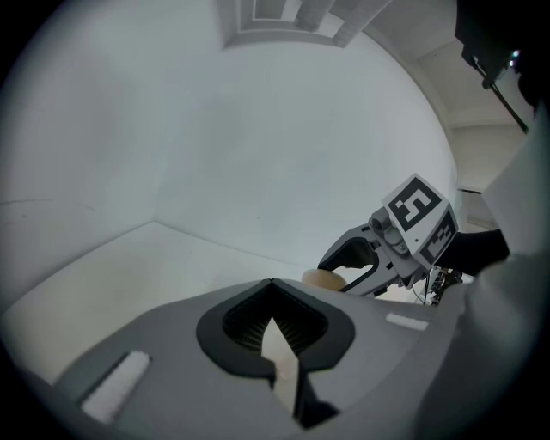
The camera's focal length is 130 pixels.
<question>Estimate how far from the lens the soap at [321, 278] is. In cm, please.</question>
<answer>17.9</answer>
<question>Tell me the distance from the viewpoint to point [217, 170]. In cm, please.</question>
<answer>42.8</answer>
<question>I'd like to know the distance between the soap at [321, 278] and point [175, 168]. In cm, please.</question>
<answer>55.9</answer>
<question>Say the depth of point [382, 244]. In cm, please.</question>
<answer>14.1</answer>
